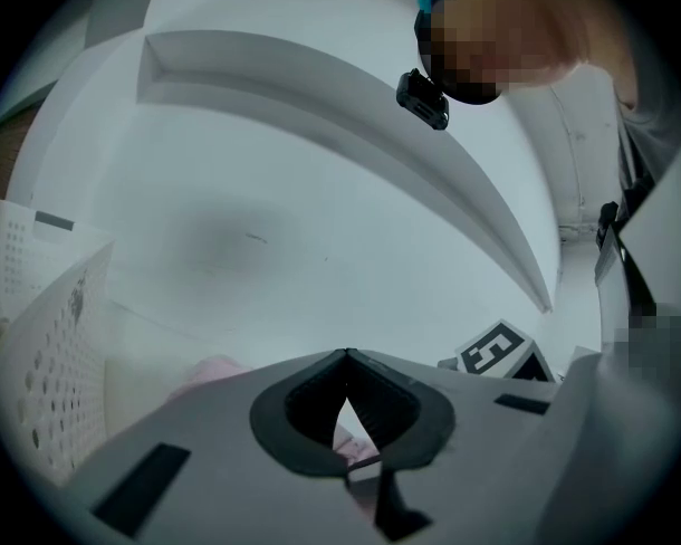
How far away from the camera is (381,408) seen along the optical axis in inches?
2.87

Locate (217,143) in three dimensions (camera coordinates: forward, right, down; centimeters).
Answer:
(29.5, -30.2, -31.3)

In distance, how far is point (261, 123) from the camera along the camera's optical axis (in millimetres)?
324

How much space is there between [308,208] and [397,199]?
0.918 feet

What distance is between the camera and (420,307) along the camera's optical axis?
56.4 centimetres

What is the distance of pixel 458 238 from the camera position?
1.993 feet

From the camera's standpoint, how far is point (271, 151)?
0.346 m

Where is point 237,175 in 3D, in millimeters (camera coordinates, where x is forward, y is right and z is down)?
(327, -242, -225)

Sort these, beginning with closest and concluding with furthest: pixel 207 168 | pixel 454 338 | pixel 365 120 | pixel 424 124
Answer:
pixel 207 168 → pixel 424 124 → pixel 365 120 → pixel 454 338

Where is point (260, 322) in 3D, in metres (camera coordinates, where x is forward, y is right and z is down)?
(0.383, -0.195, 0.122)

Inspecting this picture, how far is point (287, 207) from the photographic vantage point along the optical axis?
37.8 cm

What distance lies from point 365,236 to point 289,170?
26.2 centimetres

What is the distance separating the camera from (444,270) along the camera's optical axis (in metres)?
0.592

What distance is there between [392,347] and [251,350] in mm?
437

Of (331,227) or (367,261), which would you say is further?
(367,261)

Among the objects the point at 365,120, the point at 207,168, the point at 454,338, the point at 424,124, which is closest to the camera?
the point at 207,168

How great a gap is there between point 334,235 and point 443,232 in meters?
0.435

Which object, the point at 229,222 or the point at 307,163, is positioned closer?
the point at 229,222

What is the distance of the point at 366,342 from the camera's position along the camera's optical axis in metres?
0.498

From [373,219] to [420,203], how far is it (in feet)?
0.669

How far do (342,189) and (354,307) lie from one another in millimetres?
326

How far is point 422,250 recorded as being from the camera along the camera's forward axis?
21.19 inches
